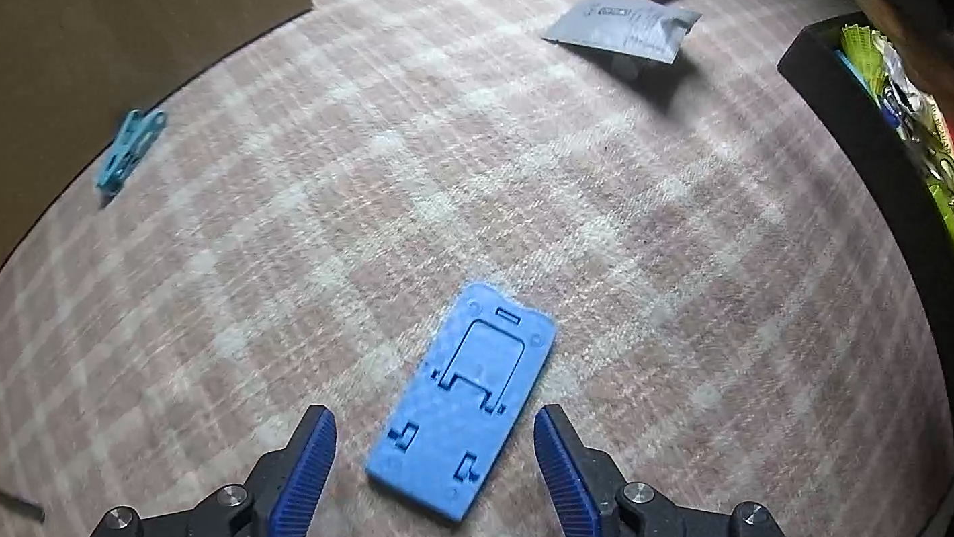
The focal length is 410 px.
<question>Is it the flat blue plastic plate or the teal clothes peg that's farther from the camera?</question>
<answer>the teal clothes peg</answer>
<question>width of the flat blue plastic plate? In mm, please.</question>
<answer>~37mm</answer>
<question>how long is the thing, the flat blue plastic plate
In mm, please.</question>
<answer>~76mm</answer>
